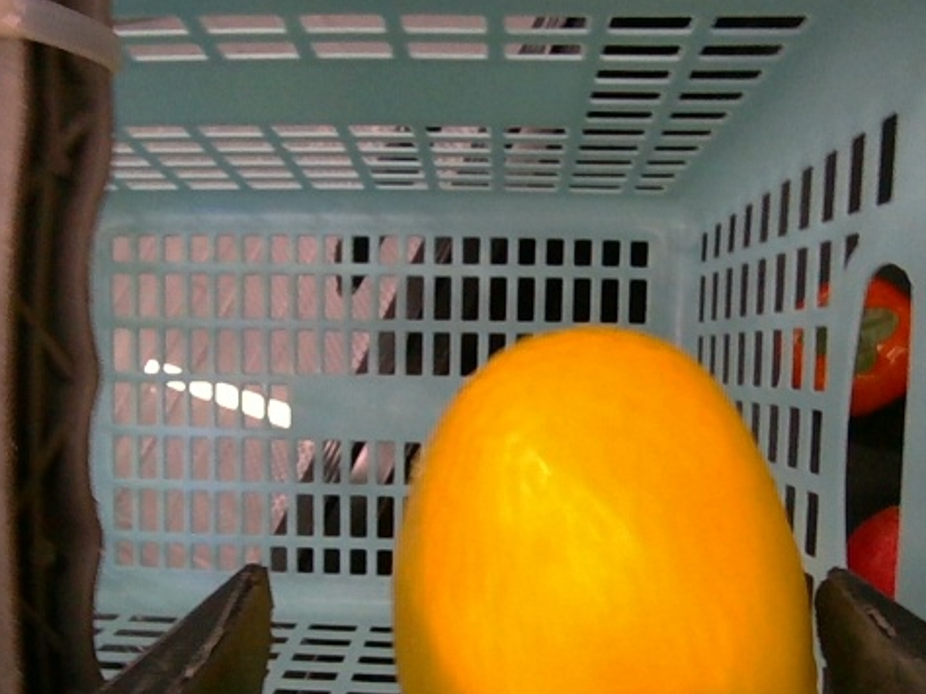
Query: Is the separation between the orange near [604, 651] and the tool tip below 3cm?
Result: Yes
